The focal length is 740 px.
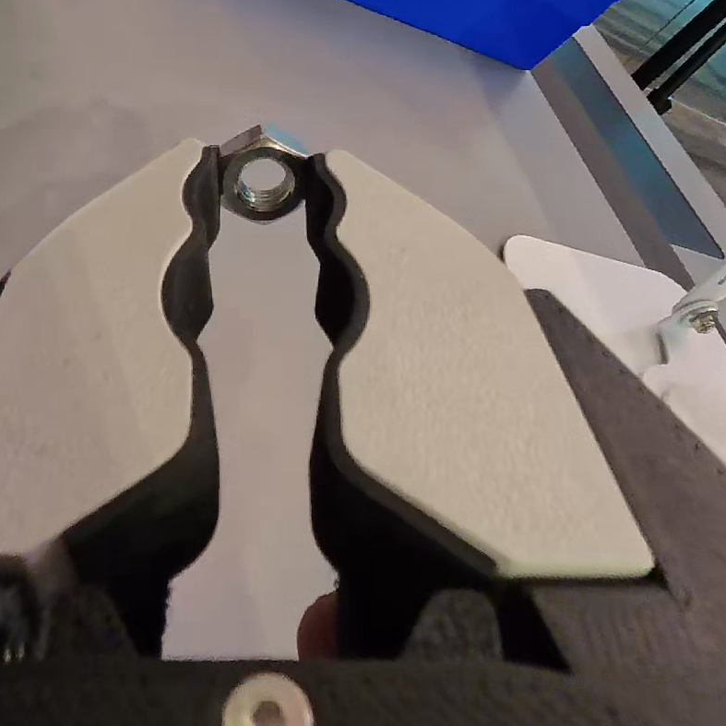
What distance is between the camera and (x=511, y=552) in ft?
0.237

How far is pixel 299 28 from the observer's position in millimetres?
381

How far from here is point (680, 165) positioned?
0.620 m

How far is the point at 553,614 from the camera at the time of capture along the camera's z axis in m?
0.069

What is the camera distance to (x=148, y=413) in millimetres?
78

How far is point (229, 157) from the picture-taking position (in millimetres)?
129

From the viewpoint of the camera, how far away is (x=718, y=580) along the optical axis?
0.239 feet

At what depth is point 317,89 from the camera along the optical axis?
14.17 inches

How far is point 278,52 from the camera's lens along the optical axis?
0.354 meters

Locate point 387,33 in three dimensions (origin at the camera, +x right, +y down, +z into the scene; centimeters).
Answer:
(1.5, -20.9, 44.2)
